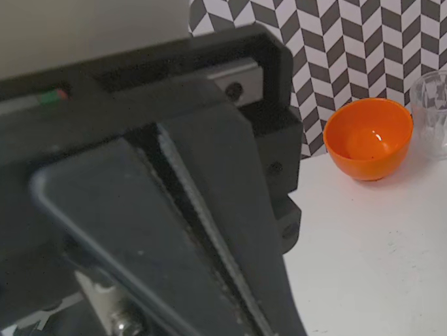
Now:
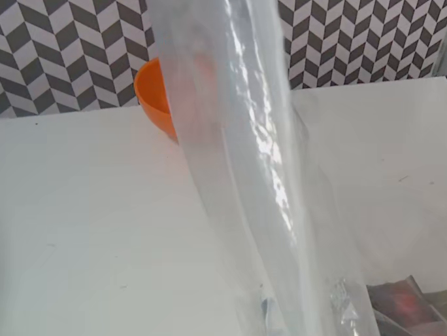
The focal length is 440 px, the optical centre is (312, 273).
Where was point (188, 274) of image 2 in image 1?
[375, 318]
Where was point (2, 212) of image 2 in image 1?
hidden
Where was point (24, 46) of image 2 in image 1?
hidden
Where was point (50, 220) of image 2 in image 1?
hidden
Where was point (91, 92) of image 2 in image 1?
hidden
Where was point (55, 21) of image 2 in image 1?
hidden
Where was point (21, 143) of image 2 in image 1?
hidden
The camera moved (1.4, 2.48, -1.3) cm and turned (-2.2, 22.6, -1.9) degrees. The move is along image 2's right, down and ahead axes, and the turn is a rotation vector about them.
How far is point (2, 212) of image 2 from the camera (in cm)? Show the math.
Match in image 1: hidden, so can't triangulate
Estimated depth ≈ 46.8 cm
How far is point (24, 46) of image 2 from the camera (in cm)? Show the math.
Match in image 1: hidden, so can't triangulate
Estimated depth ≈ 52.7 cm
